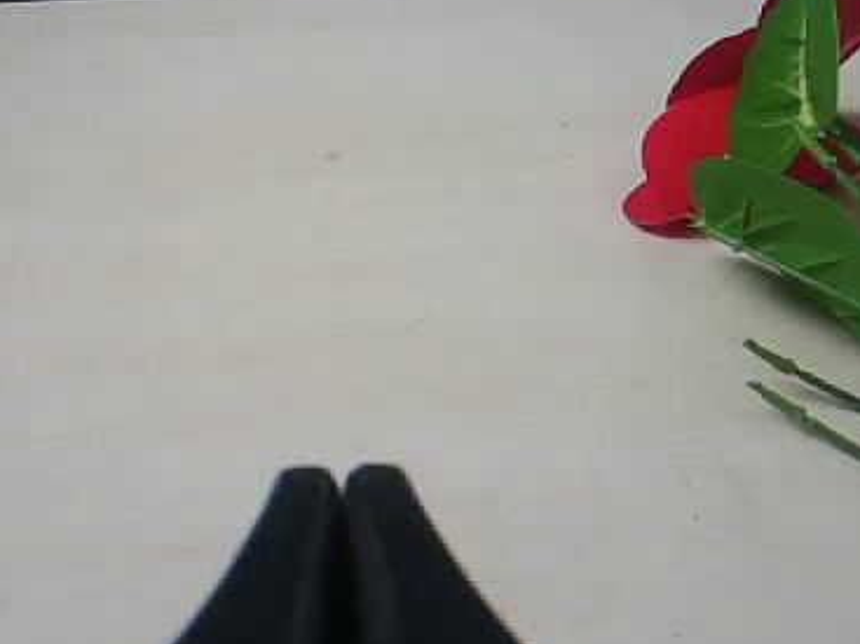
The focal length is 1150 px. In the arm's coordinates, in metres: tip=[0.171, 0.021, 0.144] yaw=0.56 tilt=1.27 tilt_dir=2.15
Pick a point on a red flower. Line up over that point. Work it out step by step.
Red flower: at (687, 134)
Where the gripper would land: below the image
Gap right in the image ~ 0.130 m
Gap up in the image ~ 0.300 m
Image right, in the arm's axes = (cos(yaw), sin(yaw)) = (cos(0.56), sin(0.56)) = (0.847, 0.531)
Image up, in the arm's axes = (-sin(yaw), cos(yaw)) = (-0.531, 0.847)
Move = gap right * image right + gap up * image up = 0.130 * (0.847, 0.531) + 0.300 * (-0.531, 0.847) = (-0.049, 0.323) m
New position = tip + move = (0.171, 0.021) + (-0.049, 0.323) = (0.122, 0.344) m
Length of the move = sqrt((-0.049)**2 + 0.323**2) = 0.327 m
Lined up before moving (within 0.02 m)? 0.327 >= 0.02, so no
